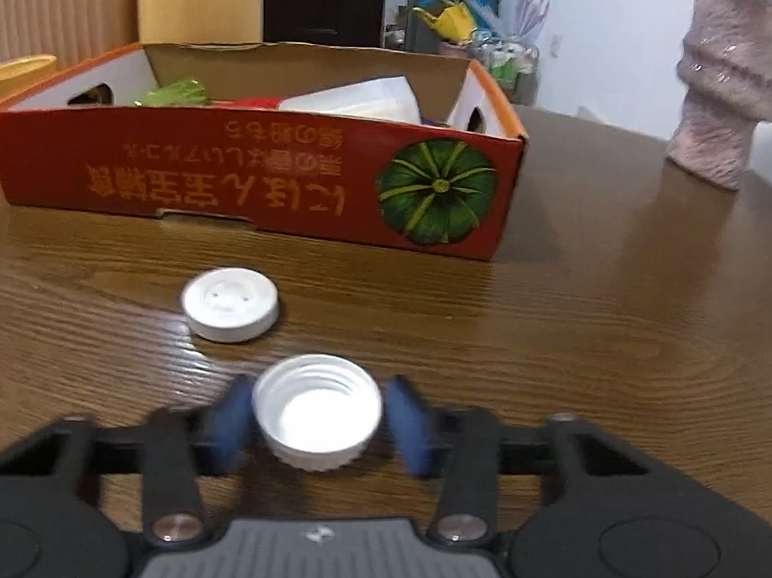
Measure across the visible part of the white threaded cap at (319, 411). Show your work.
Physical size ≈ 3.6 cm
Endpoints: (307, 353), (331, 469)
Size in the image = √((331 − 307)² + (469 − 353)²) = 118 px
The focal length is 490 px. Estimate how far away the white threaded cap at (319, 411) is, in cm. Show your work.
Distance = focal length × physical size / size in the image = 490 × 3.6 / 118 = 14.9 cm
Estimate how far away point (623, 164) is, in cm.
41.3
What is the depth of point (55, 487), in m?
0.060
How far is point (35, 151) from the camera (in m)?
0.257
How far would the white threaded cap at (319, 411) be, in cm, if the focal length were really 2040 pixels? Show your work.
Distance = focal length × physical size / size in the image = 2040 × 3.6 / 118 = 62.2 cm
